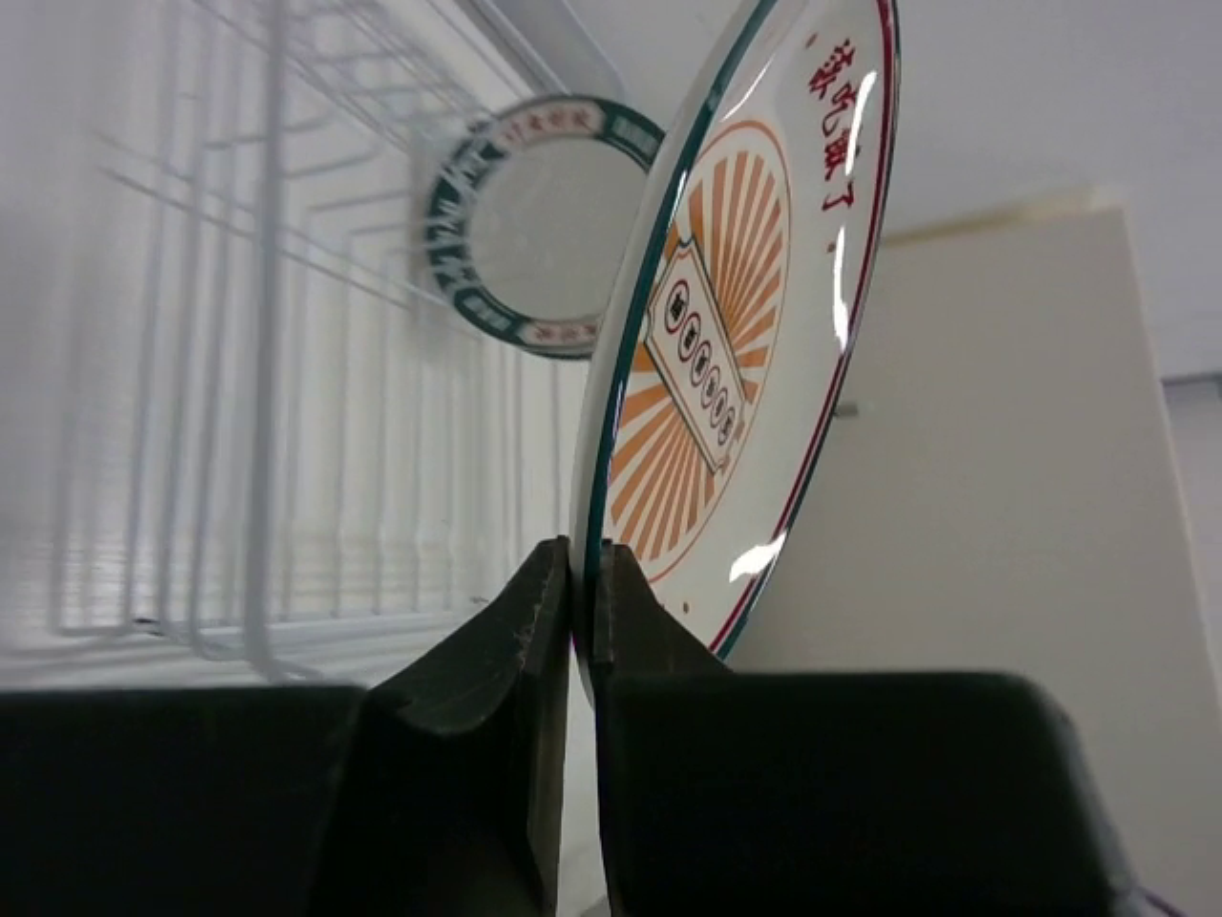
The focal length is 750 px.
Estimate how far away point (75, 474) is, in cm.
28.9
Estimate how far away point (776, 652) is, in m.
1.07
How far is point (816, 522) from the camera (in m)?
1.09
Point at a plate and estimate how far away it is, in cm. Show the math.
Position in the image: (537, 195)
Opposite edges: (490, 332), (569, 97)
Span in the image = √((569 - 490)² + (332 - 97)²) = 248 px
Physical span ≈ 17.1 cm
Distance from the camera = focal length × physical span / span in the image = 750 × 17.1 / 248 = 51.7 cm
